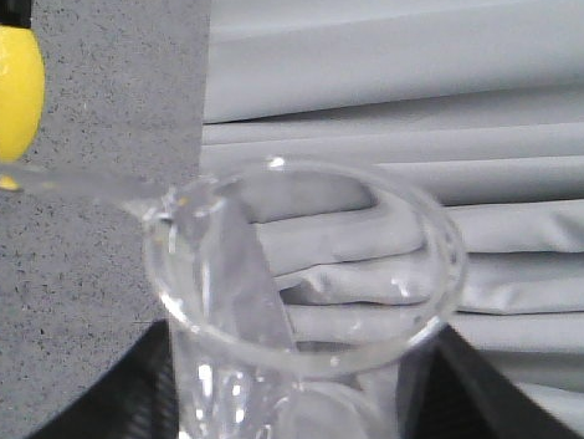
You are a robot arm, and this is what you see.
| deeper of pixel x=471, y=75 and pixel x=65, y=110 | pixel x=471, y=75 |
| range to pixel x=169, y=403 (m) | 0.102 |
| range delta pixel x=380, y=69 minus pixel x=261, y=188 (m) | 0.456 |
